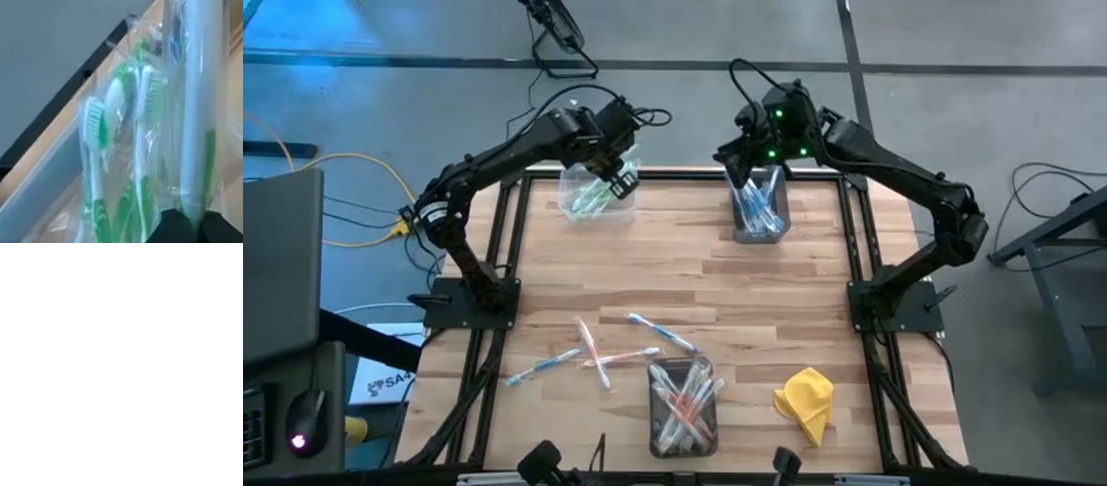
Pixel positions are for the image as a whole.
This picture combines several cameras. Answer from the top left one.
1. Is the spot at pixel [55, 189] farther from the camera than the spot at pixel [27, 73]? Write 1 for yes and 0 for no.
0
2. If I drew a straight line from the spot at pixel [58, 215] to the spot at pixel [90, 132], how long would it be?
11.4 centimetres
3. How far is the spot at pixel [129, 10] from where the picture was taken?
About 127.0 centimetres from the camera.
4. Need depth of the spot at pixel [109, 98] from the camera.
Somewhere near 24.1 centimetres.
